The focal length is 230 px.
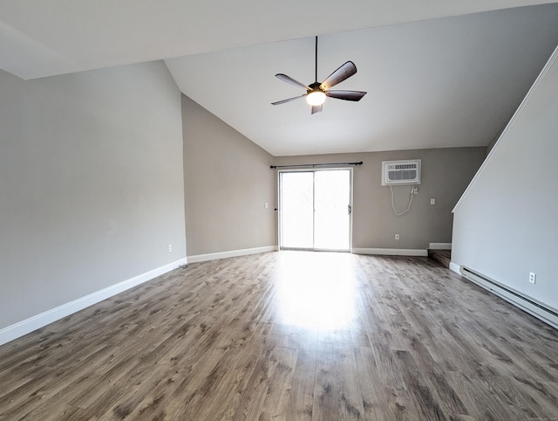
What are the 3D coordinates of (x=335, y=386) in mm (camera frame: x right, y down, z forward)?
(374, 1169, 1522)

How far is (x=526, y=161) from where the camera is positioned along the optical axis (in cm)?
256

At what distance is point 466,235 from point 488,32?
271cm

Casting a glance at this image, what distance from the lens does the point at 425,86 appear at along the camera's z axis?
3.47m

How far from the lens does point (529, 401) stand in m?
1.39

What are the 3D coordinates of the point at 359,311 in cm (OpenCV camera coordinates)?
(91, 113, 258)

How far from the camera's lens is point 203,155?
15.1ft

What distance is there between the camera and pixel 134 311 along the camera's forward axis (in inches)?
103

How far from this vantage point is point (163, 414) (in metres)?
1.32

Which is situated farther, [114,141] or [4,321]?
[114,141]

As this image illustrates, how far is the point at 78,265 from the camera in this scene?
2623mm

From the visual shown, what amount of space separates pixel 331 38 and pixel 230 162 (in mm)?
2935

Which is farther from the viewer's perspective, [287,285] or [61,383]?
[287,285]

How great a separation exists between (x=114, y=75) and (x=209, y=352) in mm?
3592

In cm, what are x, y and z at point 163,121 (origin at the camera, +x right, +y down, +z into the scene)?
(-198, -152, 392)

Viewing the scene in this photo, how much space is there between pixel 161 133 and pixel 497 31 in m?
4.79

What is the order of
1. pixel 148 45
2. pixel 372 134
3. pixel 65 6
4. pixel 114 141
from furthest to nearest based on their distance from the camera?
1. pixel 372 134
2. pixel 114 141
3. pixel 148 45
4. pixel 65 6

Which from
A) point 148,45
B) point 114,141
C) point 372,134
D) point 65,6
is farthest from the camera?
point 372,134

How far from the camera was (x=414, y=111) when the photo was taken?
13.1 ft

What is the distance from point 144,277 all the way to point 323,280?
2.77 m

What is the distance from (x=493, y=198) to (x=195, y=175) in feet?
15.8

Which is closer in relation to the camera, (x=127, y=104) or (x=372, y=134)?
(x=127, y=104)

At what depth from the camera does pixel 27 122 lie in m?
2.17
